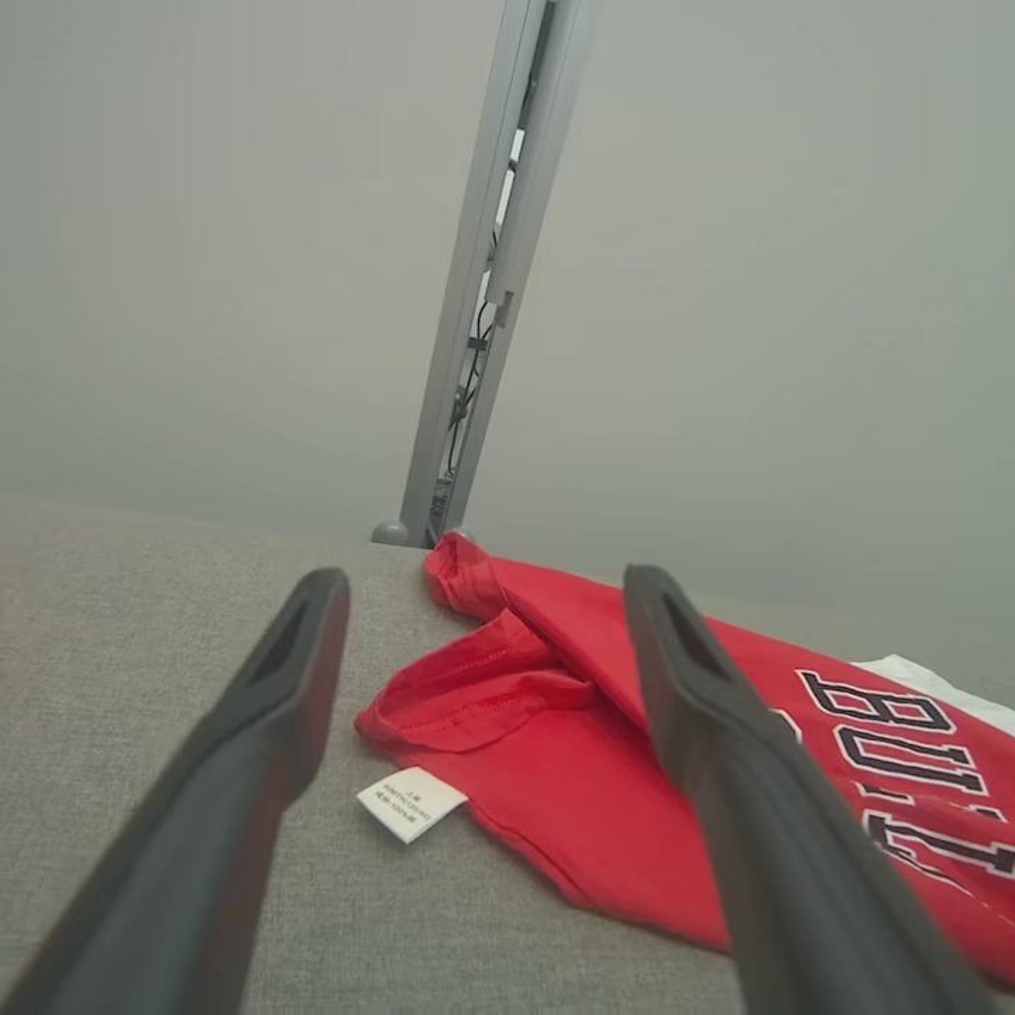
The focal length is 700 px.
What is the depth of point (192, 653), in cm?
29.9
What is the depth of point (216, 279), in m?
0.618
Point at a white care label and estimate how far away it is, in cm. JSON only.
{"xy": [406, 798], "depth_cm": 24.1}
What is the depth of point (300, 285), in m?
0.630
